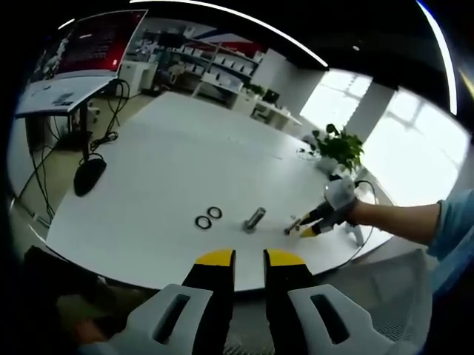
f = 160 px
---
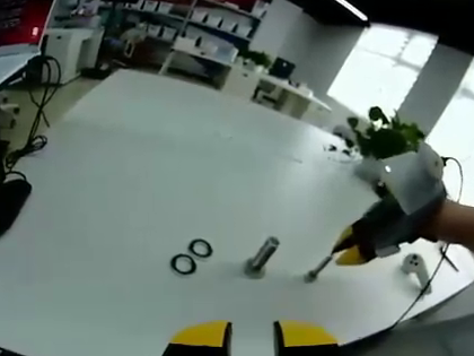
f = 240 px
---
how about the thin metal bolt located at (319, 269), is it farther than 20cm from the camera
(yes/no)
Yes.
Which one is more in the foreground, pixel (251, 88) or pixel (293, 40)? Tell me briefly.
Pixel (251, 88) is closer.
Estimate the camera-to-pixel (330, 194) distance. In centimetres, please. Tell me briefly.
Estimated at 67.7cm.
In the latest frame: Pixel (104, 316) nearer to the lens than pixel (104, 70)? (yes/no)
Yes.
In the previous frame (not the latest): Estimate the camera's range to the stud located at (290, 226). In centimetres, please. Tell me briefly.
41.8cm.
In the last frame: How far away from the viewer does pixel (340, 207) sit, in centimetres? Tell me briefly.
It's roughly 63.3cm from the lens.
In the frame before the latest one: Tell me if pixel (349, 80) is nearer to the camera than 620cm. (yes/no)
Yes.
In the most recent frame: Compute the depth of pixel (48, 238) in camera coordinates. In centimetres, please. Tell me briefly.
It's about 24.0cm away.
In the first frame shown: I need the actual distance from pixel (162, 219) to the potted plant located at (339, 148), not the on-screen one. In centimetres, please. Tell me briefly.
Around 108.3cm.
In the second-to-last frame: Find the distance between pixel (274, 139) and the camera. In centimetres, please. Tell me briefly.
103.6cm or so.
